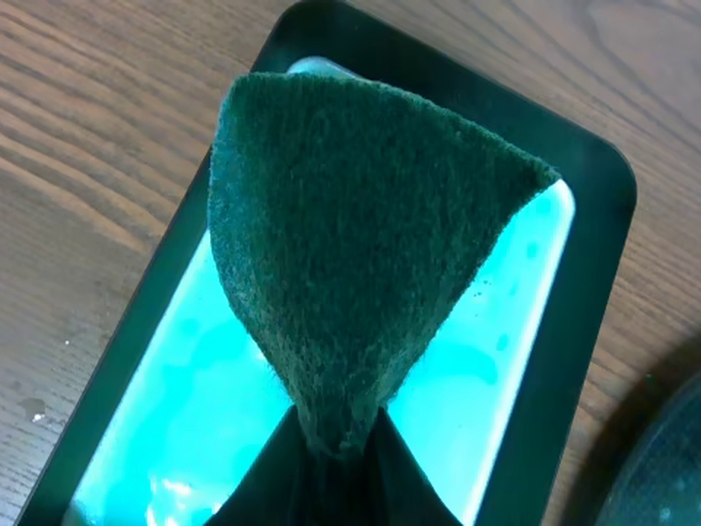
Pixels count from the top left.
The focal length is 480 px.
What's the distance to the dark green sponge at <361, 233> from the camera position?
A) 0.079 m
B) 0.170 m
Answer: A
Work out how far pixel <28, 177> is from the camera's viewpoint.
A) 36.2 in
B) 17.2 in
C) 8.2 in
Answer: C
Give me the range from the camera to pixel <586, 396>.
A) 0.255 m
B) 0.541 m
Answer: A
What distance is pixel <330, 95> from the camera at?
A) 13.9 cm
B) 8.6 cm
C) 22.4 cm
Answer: B
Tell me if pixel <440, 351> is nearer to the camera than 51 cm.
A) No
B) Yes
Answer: B
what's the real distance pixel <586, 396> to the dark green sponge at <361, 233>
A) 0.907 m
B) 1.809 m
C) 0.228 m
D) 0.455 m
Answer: C
